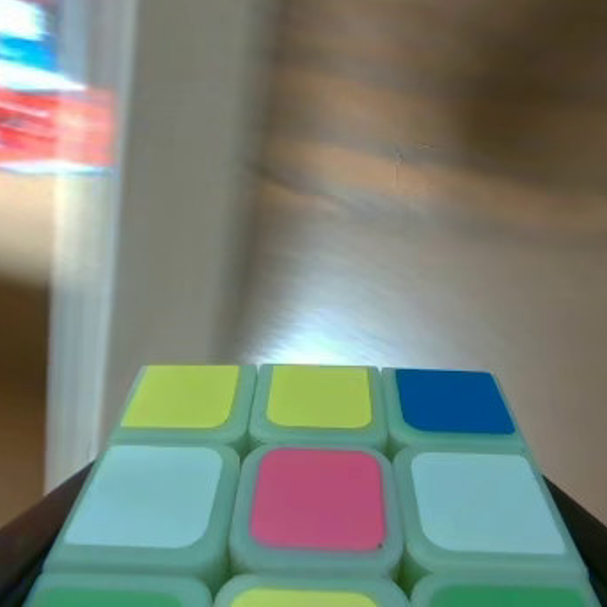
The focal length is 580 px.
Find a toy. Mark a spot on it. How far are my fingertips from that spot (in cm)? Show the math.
Where the fingertips would meet: at (313, 496), depth ≈ 9.5 cm
Toy: at (274, 510), depth ≈ 7.0 cm
Ahead = object depth - fingertip depth = 7.0 - 9.5 = -2.5 cm
Right of the fingertips ≈ -0.5 cm
Down from the fingertips ≈ -0.7 cm
Total distance = √(ahead² + right² + down²) = √((-2.5)² + (-0.5)² + (-0.7)²) = 2.6 cm
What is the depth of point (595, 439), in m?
0.215
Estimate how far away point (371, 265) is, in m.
0.220
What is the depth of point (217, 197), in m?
0.214
